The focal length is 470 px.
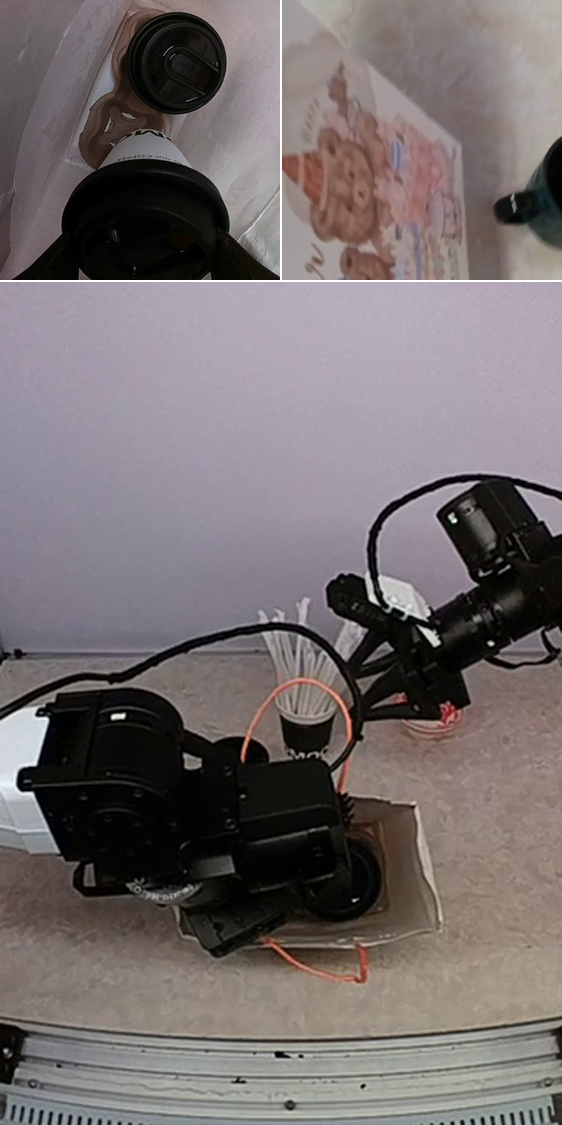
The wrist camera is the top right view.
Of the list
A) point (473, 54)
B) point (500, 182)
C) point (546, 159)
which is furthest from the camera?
point (473, 54)

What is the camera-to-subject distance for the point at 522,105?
0.467 metres

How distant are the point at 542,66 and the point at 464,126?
0.377ft

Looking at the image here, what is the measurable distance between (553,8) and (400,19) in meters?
0.181

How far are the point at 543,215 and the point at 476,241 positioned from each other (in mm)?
73

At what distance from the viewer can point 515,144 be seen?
448 mm

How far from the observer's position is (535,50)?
0.496 meters

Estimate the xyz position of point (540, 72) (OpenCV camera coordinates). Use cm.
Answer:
(12.6, -7.1, 48.4)

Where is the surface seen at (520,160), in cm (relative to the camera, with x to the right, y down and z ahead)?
(9.5, 2.0, 44.2)

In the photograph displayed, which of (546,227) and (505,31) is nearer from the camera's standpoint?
(546,227)

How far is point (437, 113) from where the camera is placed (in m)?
0.459

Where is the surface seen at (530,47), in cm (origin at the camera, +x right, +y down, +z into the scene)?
(11.8, -10.2, 49.8)

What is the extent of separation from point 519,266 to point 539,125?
5.64 inches

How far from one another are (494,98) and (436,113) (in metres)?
0.062

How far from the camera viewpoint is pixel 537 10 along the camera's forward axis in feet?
1.710

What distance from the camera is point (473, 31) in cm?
50.3

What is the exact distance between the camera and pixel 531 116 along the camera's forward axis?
0.462 metres

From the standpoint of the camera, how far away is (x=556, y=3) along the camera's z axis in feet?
1.731

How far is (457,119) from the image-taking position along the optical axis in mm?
457

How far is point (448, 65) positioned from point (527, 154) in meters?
0.124

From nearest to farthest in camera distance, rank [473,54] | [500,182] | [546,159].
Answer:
[546,159], [500,182], [473,54]

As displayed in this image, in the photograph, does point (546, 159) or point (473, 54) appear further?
point (473, 54)

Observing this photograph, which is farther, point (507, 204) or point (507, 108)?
point (507, 108)
